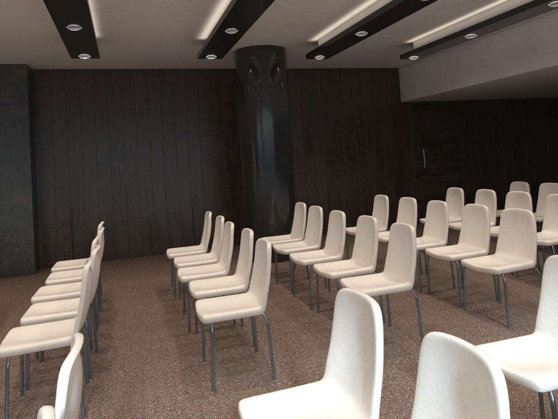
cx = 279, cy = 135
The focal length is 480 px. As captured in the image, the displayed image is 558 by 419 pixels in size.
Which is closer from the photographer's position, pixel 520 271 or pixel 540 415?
pixel 540 415

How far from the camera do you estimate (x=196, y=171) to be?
8.32 m

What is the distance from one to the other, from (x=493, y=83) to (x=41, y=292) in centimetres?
685

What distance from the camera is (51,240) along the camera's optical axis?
24.8 feet

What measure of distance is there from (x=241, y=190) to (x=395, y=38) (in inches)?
146

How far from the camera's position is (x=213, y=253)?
532 centimetres

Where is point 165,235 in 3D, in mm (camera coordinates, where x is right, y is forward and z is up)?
(-1924, 8087, -1696)

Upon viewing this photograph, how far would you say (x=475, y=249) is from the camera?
475cm

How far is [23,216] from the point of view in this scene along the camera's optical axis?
710 centimetres

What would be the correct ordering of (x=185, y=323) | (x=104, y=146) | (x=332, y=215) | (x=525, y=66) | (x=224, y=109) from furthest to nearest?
(x=224, y=109), (x=104, y=146), (x=525, y=66), (x=332, y=215), (x=185, y=323)

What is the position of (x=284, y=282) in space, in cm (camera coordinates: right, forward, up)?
(6, 572, -176)

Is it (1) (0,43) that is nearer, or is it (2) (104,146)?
(1) (0,43)

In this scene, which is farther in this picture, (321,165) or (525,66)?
(321,165)

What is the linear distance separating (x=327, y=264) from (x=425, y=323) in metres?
0.98

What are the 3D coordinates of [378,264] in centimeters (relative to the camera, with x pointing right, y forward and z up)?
(133, 635, -171)

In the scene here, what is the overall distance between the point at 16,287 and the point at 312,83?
5.80 m

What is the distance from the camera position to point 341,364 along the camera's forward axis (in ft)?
6.96

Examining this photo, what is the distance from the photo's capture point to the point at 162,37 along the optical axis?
246 inches

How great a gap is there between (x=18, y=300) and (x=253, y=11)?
4413 mm

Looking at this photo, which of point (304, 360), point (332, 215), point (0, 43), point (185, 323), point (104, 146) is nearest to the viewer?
point (304, 360)

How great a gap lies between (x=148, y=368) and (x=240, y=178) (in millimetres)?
5099

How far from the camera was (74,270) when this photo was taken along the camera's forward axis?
4947 mm

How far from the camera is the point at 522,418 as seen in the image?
2.60 meters
